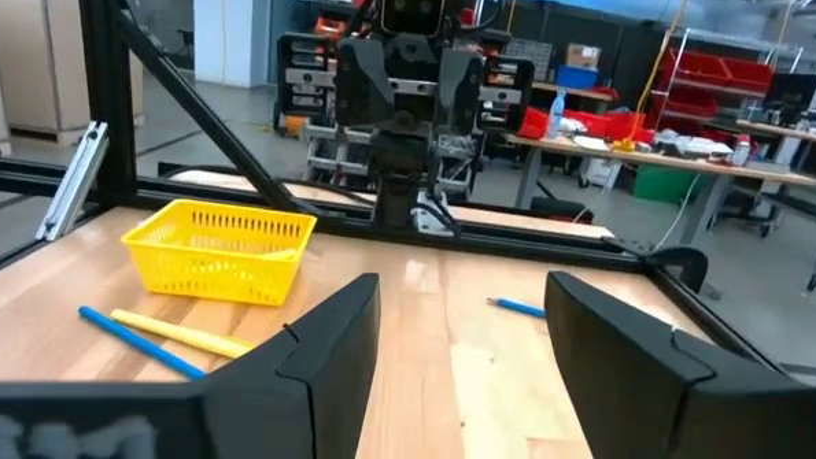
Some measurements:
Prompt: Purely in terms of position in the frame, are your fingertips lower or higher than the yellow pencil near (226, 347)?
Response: Higher.

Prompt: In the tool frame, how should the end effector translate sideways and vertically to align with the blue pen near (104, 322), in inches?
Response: 10.4 inches left, 5.9 inches down.

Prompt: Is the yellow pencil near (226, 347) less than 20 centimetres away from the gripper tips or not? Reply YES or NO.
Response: NO.

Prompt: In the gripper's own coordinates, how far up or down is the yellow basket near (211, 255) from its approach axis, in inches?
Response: 4.5 inches down.

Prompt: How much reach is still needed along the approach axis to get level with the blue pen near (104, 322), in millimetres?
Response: 201 millimetres.

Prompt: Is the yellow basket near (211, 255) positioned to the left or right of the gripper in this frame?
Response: Left.

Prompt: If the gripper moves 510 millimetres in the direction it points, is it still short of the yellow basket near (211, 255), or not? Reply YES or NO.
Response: NO.

